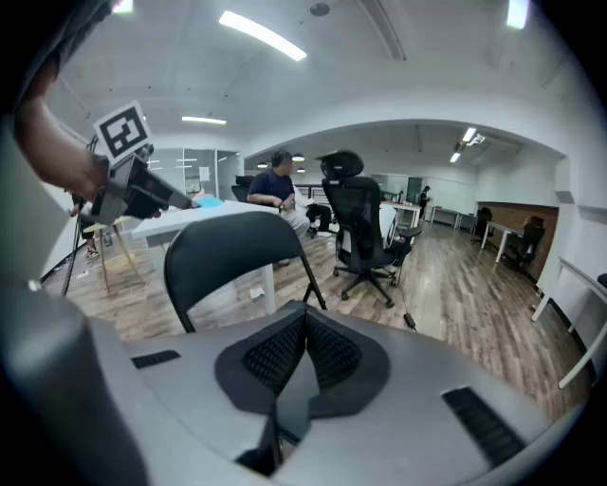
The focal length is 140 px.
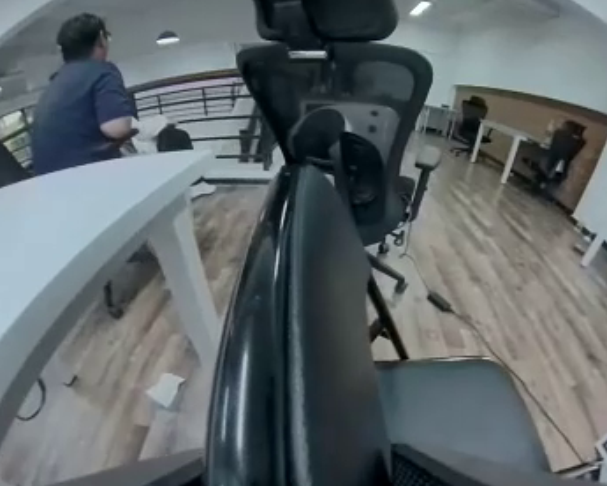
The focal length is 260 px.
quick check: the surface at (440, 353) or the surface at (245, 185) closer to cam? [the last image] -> The surface at (440, 353) is nearer the lens.
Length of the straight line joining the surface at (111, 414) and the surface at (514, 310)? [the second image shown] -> 196 centimetres or so.
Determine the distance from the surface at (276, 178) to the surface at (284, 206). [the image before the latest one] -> Around 33 centimetres, point to point.
